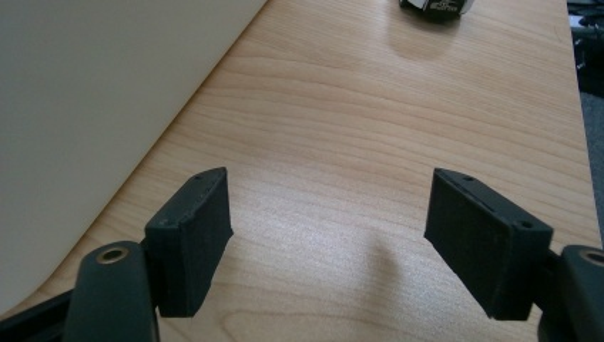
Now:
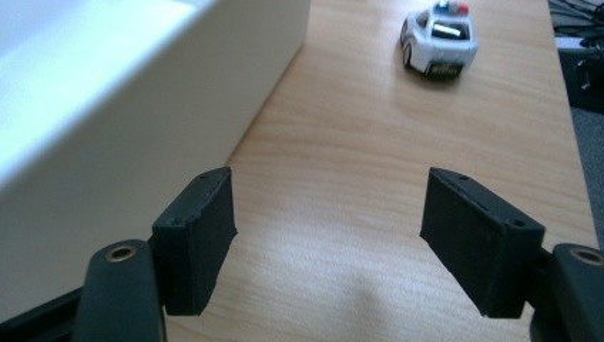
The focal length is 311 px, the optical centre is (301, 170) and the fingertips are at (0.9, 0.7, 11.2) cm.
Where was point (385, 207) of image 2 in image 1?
[371, 147]
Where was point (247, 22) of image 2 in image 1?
out of view
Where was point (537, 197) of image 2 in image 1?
[534, 143]
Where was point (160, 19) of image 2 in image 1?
out of view
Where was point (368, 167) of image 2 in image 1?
[354, 106]
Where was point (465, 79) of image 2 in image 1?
[465, 21]
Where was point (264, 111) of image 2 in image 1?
[241, 43]
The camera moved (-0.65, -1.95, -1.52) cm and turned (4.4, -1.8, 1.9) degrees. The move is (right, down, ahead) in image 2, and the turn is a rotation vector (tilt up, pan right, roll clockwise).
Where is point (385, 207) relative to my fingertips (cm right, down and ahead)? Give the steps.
In image 1: (371, 147)
Lens distortion: small
Without the rotation = (371, 147) rotated by (-4.4, 1.8, -1.9) degrees = (381, 168)
Disparity in y = 168 - 207 = -39 px
Pixels from centre = 168 - 170 = -2 px
Depth = (focal length · move down - pixels from centre · move ahead) / disparity = (311 · (-1.95) - (-2) · (-1.52)) / (-39) = (-606.45 - 3.04) / (-39) = -609.49 / (-39) = 15.6 cm
Right of the camera = (x - centre x) · depth / focal length = (385 - 301) · 15.6 / 311 = 4.2 cm
Down from the camera = (y - centre y) · depth / focal length = (207 - 170) · 15.6 / 311 = 1.9 cm
Offset = (right, down, depth) - fingertips = (4.2, 1.9, 15.6) - (0.9, 0.7, 11.2) = (3.3, 1.2, 4.4) cm
If I closed now, would that point be between the fingertips? no
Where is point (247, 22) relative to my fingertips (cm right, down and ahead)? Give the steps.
In image 1: out of view, so can't triangulate
Depth by eye ≈ 13.6 cm
Right of the camera = (x - centre x) · depth / focal length = (247 - 301) · 13.6 / 311 = -2.4 cm
Down from the camera = (y - centre y) · depth / focal length = (22 - 170) · 13.6 / 311 = -6.5 cm
Offset = (right, down, depth) - fingertips = (-2.4, -6.5, 13.6) - (0.9, 0.7, 11.2) = (-3.3, -7.2, 2.4) cm
If I closed now, would that point be between the fingertips? no
